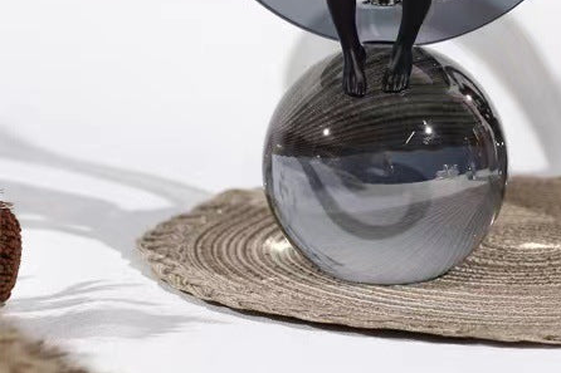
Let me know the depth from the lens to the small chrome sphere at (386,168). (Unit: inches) ~40.3 in
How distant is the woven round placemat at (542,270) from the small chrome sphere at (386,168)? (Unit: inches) ~4.7 in
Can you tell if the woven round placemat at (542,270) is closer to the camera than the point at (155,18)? yes
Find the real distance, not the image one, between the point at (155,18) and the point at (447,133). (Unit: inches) ~16.7 in
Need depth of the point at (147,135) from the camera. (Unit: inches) ~54.4 in
